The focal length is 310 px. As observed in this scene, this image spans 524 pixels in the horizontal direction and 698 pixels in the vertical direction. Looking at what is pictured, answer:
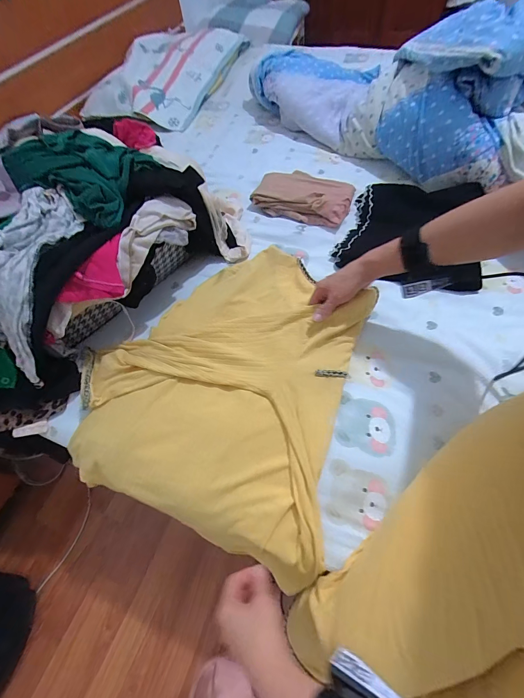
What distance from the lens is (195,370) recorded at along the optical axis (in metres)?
0.543

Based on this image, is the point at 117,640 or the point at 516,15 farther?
the point at 117,640

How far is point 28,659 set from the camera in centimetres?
76.9

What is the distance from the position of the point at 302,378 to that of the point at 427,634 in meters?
0.336

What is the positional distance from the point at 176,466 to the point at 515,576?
441 mm

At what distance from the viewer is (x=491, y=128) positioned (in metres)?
0.623

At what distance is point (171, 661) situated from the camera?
2.469ft

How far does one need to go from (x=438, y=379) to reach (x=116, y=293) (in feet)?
1.857

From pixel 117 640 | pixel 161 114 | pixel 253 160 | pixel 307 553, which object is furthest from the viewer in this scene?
pixel 161 114

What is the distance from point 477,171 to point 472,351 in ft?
1.297

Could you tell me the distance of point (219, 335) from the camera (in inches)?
22.78

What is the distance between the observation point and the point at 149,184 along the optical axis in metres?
0.561

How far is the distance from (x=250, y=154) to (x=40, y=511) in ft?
4.216

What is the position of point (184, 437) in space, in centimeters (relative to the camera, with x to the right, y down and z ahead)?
(-12.8, 14.7, 50.8)

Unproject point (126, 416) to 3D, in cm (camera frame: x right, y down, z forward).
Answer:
(-23.6, 11.9, 53.5)

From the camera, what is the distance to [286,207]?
0.782 m

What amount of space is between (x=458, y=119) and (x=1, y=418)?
1.094 metres

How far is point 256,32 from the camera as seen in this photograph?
150.0cm

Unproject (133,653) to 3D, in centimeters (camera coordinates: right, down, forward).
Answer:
(-31.6, 75.3, 75.6)

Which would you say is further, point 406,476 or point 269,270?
point 269,270

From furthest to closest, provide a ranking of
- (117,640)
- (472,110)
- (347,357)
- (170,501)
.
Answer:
1. (117,640)
2. (472,110)
3. (347,357)
4. (170,501)

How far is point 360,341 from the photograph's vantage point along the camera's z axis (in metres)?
0.562
